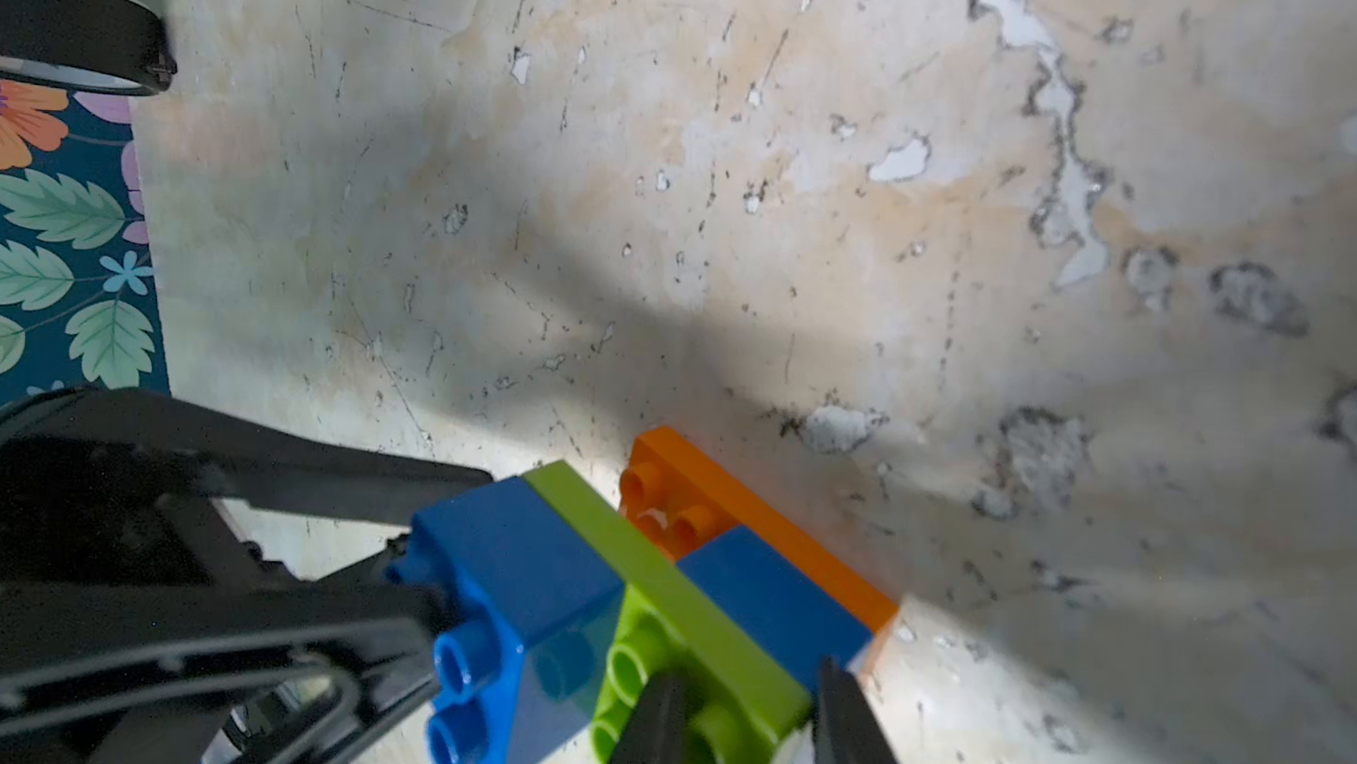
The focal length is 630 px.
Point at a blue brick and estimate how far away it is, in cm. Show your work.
Location: (534, 590)
Endpoints: (433, 652), (619, 611)
Size in the image = √((619 - 433)² + (652 - 611)²) = 190 px
Actual size ≈ 2.8 cm
Depth = focal length · actual size / size in the image = 630 · 2.8 / 190 = 9.3 cm
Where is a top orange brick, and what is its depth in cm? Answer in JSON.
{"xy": [683, 500], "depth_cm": 12.5}
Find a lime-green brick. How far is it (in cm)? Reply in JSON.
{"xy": [751, 707], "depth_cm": 8.4}
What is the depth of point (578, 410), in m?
0.159
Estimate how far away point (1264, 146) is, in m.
0.073
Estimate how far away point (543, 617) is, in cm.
9.2
